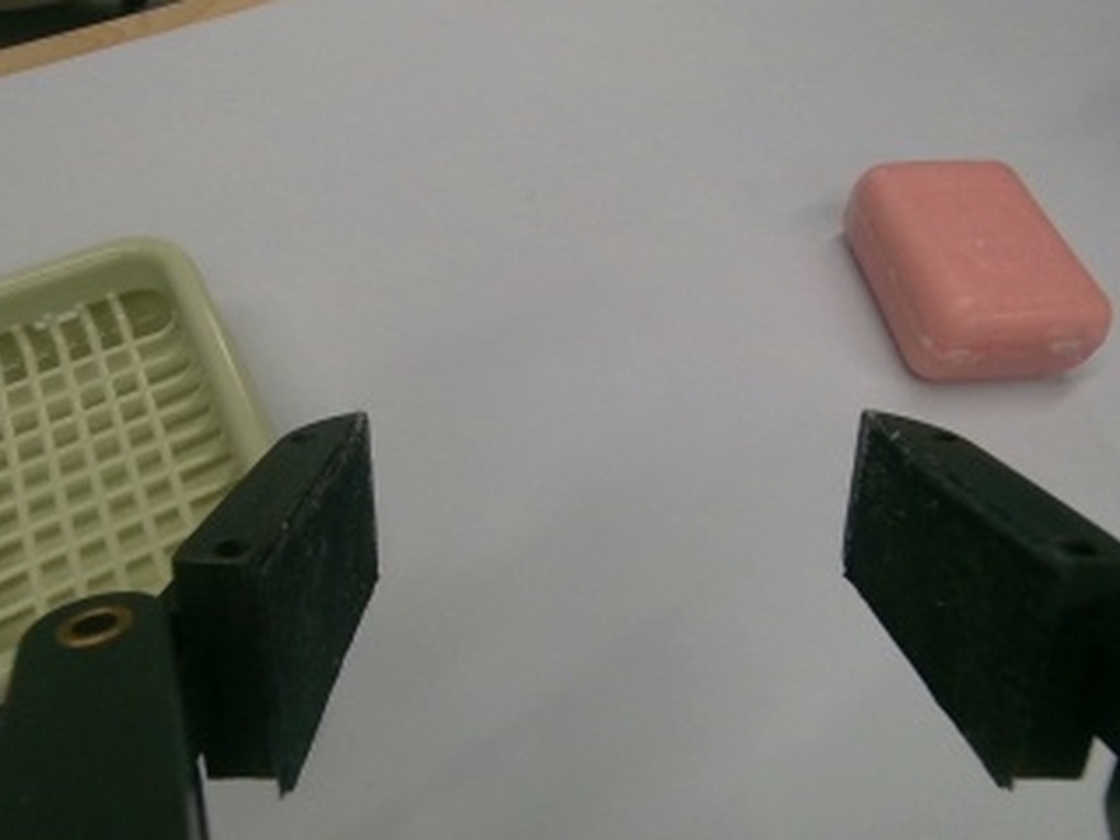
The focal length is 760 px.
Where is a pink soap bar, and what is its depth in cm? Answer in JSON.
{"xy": [992, 306], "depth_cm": 21.3}
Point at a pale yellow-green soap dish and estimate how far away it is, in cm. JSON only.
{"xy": [64, 428], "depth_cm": 20.0}
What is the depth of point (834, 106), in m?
0.317
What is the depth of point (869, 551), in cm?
9.7
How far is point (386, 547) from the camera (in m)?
0.197
